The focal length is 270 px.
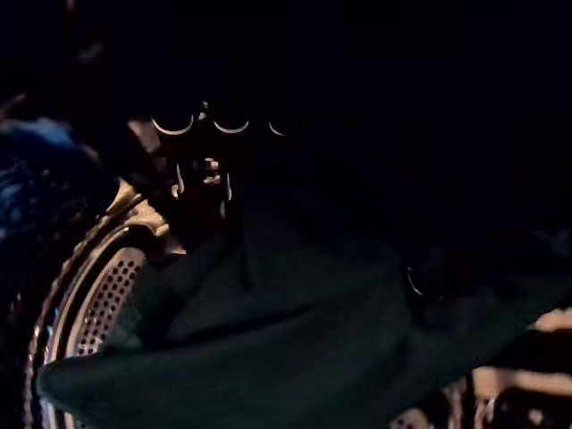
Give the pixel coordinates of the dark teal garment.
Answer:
(296,357)

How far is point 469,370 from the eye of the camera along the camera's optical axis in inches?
3.51

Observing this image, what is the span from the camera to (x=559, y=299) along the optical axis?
91mm

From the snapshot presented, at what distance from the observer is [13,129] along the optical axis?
9.6 cm

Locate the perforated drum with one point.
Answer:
[95, 296]

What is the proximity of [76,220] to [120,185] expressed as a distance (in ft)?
0.098

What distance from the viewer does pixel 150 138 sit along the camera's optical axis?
0.308 feet

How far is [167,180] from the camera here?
10.2 centimetres

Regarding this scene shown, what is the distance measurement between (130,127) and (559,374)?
193 millimetres

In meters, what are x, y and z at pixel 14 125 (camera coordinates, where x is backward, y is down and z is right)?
(-0.096, -0.035, -0.100)

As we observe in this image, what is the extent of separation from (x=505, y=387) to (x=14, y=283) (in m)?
0.212

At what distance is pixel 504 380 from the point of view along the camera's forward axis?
101 mm

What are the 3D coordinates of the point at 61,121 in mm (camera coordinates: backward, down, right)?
(-102, -39, -88)

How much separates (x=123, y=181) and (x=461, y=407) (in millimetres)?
167

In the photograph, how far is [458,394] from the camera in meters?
0.107

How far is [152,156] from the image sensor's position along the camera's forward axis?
0.097 m
